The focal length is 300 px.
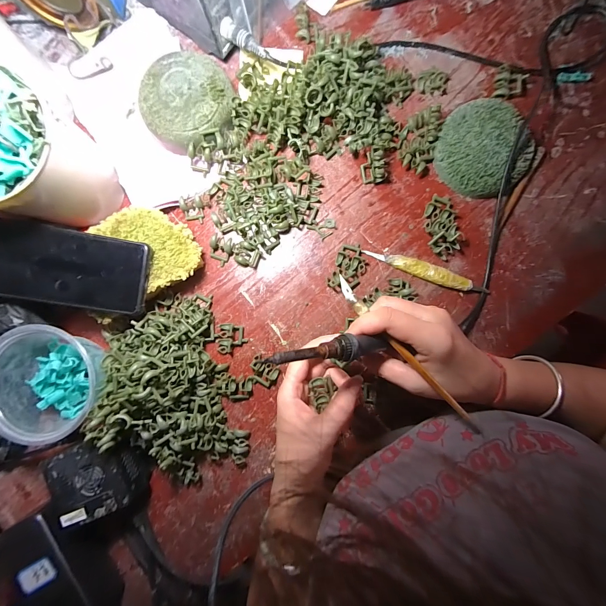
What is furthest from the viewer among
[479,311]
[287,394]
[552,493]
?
[479,311]

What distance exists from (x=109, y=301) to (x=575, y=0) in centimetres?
64.5

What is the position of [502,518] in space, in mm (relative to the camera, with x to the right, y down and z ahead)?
(138, 149, 206)

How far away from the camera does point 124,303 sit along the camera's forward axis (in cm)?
30.7

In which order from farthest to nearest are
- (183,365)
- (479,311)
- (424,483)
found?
(479,311), (183,365), (424,483)

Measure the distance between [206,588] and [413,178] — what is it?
1.780 feet

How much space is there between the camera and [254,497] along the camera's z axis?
35.1cm

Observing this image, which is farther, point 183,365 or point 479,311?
point 479,311

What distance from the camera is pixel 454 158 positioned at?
1.101 ft

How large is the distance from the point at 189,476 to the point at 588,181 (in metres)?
0.585

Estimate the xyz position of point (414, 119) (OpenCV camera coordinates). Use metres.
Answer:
(0.130, -0.213, 0.347)

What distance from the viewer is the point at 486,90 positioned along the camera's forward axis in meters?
0.359

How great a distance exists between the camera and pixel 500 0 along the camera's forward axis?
14.20 inches

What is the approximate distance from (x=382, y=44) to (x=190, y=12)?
21.9 cm

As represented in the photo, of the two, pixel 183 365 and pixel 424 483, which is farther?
pixel 183 365

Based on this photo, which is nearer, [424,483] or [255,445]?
[424,483]

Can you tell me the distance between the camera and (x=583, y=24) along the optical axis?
36.2 cm

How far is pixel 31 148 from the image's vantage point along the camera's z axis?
238 millimetres

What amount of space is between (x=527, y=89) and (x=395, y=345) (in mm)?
362

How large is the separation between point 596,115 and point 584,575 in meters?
0.470

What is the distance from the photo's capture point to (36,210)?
0.978 ft

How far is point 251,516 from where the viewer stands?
0.349 meters

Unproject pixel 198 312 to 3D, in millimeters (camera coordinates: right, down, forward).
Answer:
(-119, 11, 339)
